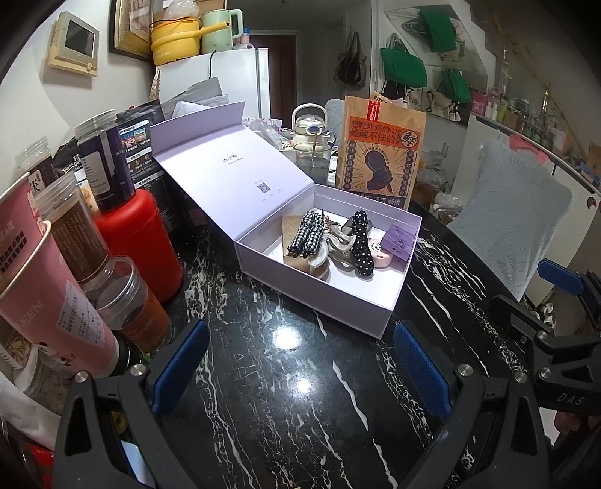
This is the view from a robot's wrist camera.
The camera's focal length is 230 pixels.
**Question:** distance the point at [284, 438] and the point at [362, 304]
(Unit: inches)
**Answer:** Roughly 6.5 in.

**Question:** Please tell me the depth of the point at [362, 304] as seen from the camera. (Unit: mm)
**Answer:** Roughly 238 mm.

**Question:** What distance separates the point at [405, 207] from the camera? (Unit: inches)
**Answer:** Roughly 17.1 in.

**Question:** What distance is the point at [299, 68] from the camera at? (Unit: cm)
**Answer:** Roughly 281.2 cm.

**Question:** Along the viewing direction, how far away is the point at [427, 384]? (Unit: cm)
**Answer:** Roughly 7.0 cm.

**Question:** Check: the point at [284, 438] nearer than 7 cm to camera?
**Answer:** No.

